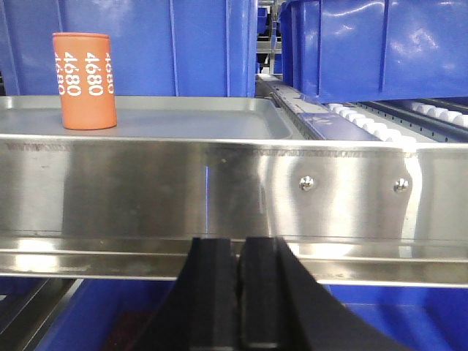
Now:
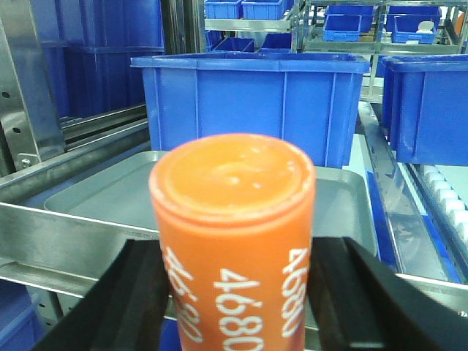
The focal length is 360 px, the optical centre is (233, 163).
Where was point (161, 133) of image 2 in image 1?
[18, 77]
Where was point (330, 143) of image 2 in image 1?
[231, 70]
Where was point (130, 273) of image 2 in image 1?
on the gripper
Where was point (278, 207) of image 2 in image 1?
moved
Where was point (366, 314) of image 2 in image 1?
on the gripper
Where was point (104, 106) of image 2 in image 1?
out of view
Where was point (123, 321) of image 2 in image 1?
on the gripper
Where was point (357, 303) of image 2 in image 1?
on the gripper
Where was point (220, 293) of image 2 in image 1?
moved
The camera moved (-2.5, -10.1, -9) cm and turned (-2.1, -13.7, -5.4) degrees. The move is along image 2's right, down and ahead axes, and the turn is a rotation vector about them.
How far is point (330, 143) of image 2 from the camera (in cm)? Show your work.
Match in image 1: (231, 70)
Lens distortion: small
Corrected for the turn = (231, 70) rotated by (2.1, 13.7, 5.4) degrees = (329, 57)
Disparity in y = 57 - 143 = -86 px
Pixels from centre = 57 - 163 = -106 px
Depth = (focal length × move down - pixels from centre × move ahead) / disparity = (360 × (-10.1) - (-106) × (-9)) / (-86) = (-3636 - 954) / (-86) = -4590 / (-86) = 53.4 cm
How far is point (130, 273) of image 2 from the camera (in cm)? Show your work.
Match in image 1: it moves with the camera, so can't triangulate
Depth by eye ≈ 9.6 cm
